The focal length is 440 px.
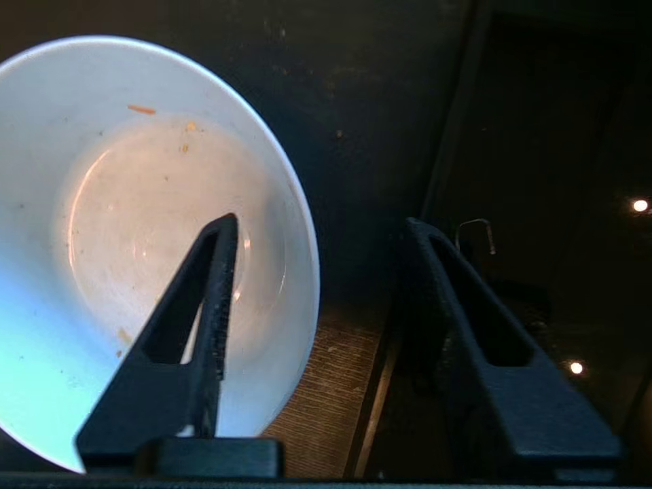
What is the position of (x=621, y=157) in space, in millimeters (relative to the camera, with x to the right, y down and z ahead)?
(99, -29, 156)

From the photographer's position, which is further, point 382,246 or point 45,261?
point 382,246

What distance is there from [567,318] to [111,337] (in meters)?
0.161

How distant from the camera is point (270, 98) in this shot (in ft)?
0.524

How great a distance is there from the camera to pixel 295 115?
16.0 cm

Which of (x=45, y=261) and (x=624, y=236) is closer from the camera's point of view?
(x=45, y=261)

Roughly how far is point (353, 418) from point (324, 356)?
28mm

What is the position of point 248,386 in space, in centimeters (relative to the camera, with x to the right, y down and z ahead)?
(-2.3, 4.2, 12.7)

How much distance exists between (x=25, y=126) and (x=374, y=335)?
0.135 metres

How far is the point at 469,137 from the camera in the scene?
15.9 cm

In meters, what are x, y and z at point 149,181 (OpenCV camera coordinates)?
(-0.057, -0.020, 0.137)

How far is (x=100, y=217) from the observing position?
13.9cm

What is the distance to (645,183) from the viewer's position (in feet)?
0.513

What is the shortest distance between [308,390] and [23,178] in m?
0.125

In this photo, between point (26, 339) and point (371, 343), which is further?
point (371, 343)

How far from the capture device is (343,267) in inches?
6.58

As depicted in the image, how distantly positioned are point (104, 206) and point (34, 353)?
50mm

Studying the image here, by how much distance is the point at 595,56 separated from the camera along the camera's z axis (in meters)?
0.153

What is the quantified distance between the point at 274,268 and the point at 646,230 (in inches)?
5.03

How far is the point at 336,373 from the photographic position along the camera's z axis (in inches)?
6.82

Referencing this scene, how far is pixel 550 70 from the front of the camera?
0.508 feet
